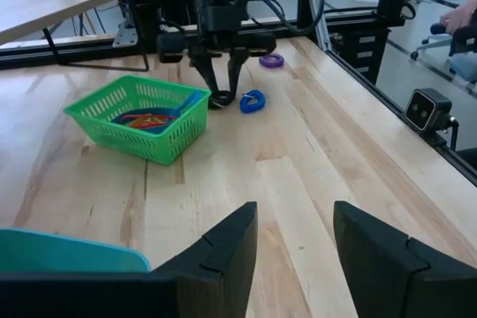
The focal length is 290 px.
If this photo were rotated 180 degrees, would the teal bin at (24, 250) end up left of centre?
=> No
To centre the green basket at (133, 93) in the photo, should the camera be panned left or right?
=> Left
